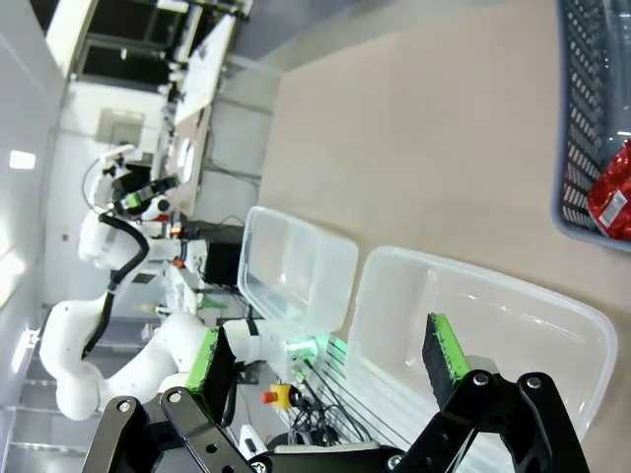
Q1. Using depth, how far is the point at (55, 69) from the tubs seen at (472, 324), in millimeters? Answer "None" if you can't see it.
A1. 5487

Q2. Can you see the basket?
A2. Yes

